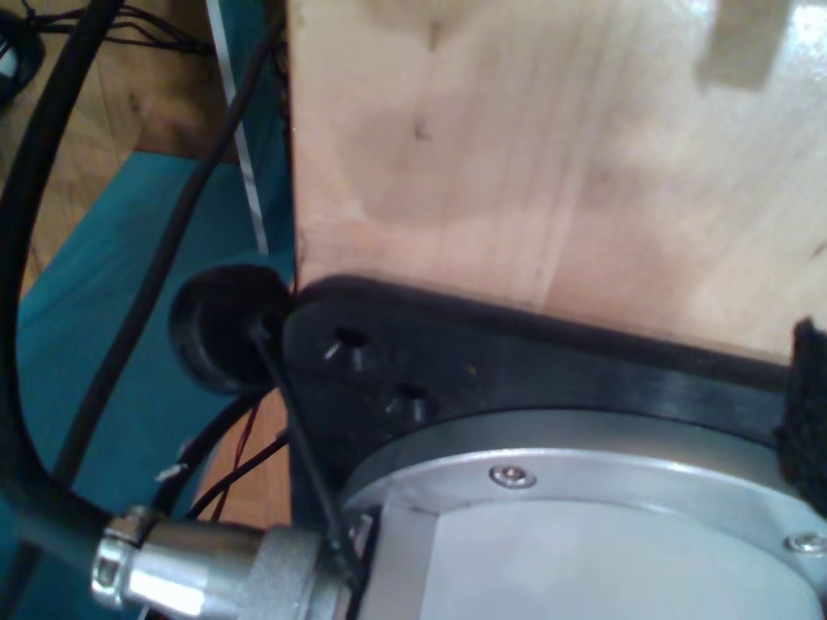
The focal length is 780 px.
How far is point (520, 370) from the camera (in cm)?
13.9
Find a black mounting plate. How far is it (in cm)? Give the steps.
Position in the image: (389, 361)
Edge pixels: (295, 386), (693, 347)
Size in the image = sqrt((693 - 295)^2 + (386 - 347)^2) = 400 px
Actual size ≈ 7.5 cm
Depth = focal length * actual size / size in the image = 780 * 7.5 / 400 = 14.6 cm
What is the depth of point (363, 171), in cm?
12.1
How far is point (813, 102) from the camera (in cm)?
9.9
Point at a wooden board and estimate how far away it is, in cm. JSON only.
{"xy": [604, 162], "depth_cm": 11.1}
